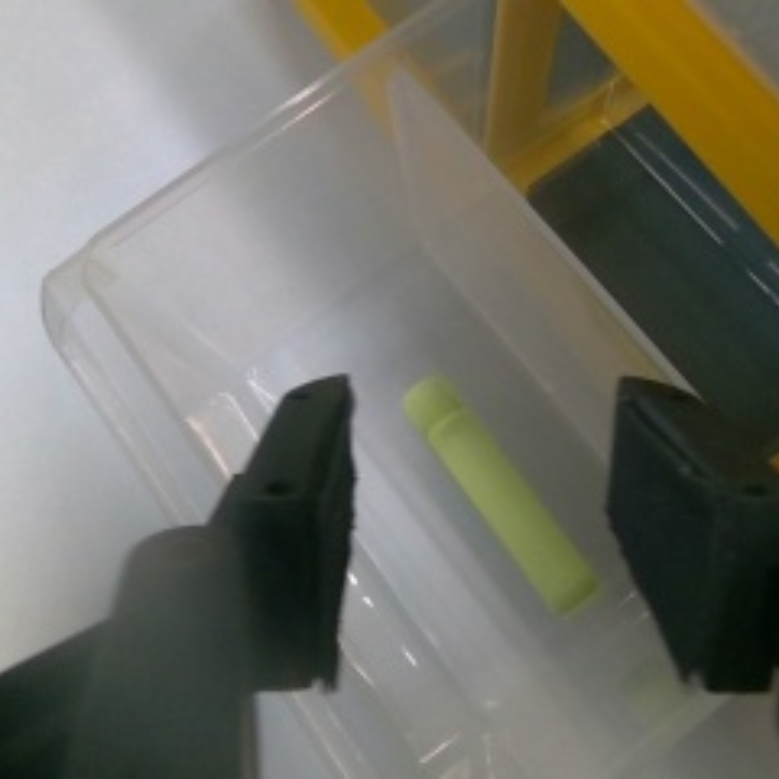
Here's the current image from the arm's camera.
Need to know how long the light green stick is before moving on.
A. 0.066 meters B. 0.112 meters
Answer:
A
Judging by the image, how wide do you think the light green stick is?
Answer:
0.013 meters
